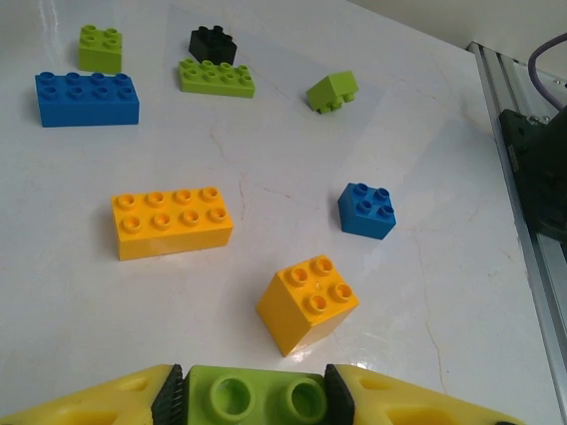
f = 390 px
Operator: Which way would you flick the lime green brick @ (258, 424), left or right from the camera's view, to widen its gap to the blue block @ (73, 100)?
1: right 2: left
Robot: 1
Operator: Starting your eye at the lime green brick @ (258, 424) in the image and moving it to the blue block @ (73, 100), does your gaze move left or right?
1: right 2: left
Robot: 2
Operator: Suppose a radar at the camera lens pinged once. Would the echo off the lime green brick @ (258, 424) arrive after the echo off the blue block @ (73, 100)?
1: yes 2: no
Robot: 2
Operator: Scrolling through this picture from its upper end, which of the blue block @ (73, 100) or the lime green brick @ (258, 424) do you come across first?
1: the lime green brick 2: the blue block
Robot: 2
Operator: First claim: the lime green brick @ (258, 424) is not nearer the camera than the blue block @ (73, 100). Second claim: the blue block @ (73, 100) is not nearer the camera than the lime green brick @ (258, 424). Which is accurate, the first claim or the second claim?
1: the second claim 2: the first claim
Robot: 1
